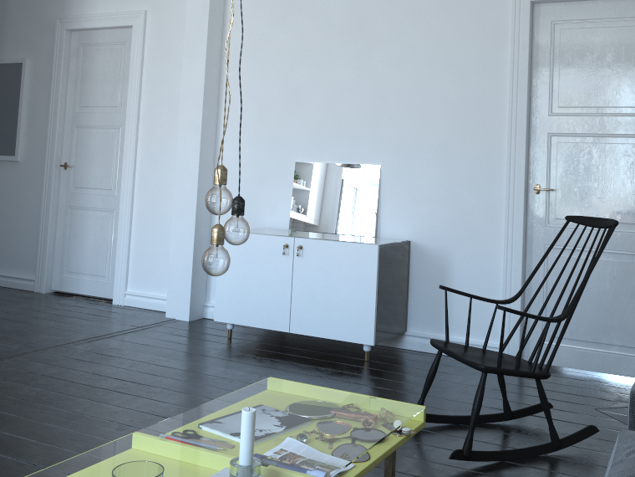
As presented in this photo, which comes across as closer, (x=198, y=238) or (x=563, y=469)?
(x=563, y=469)

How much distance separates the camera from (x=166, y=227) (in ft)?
20.0

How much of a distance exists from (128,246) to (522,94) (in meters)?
3.47

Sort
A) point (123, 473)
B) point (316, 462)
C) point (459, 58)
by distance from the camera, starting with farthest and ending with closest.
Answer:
point (316, 462), point (459, 58), point (123, 473)

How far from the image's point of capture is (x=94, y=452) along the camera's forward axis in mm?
6570

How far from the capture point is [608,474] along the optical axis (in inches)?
84.9

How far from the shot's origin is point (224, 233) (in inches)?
76.8

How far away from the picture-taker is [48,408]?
12.0 feet

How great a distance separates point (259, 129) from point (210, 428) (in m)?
3.29

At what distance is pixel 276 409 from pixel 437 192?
352 cm

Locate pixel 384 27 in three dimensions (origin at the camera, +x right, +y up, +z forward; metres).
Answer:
(0.48, 1.50, 5.11)

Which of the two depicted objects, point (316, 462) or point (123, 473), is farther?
point (316, 462)

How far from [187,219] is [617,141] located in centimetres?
317

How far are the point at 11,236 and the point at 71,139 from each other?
1.09 metres

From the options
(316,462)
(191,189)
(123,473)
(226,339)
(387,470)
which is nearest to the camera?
(123,473)

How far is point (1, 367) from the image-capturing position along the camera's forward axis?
170 inches

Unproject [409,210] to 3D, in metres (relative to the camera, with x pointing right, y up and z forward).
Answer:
(0.64, 0.19, 5.09)

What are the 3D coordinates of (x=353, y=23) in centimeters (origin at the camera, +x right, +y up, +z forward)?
(26, 157, 523)

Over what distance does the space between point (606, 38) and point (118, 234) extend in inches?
163

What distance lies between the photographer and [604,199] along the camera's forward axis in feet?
14.8

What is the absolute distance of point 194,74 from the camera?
5675 mm

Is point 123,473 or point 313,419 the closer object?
point 123,473

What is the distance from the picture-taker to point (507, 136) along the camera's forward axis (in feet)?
15.4
